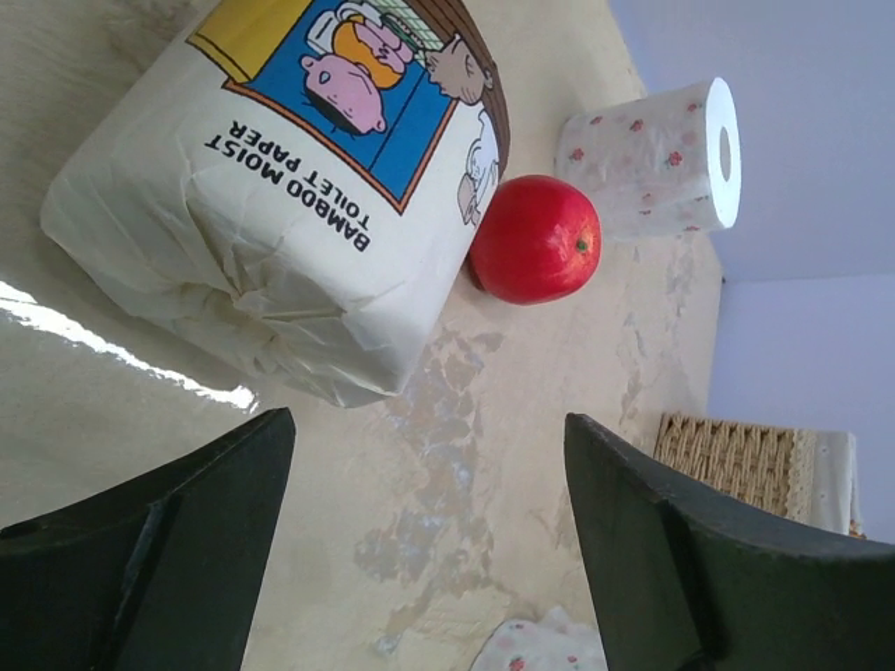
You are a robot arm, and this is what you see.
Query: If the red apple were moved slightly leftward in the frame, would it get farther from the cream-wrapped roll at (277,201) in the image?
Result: no
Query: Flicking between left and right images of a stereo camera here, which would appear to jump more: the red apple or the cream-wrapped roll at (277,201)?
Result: the cream-wrapped roll
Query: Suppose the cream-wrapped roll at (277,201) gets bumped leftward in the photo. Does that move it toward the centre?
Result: no
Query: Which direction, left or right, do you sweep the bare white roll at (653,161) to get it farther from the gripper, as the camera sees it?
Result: right
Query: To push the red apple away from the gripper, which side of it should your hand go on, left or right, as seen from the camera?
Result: left
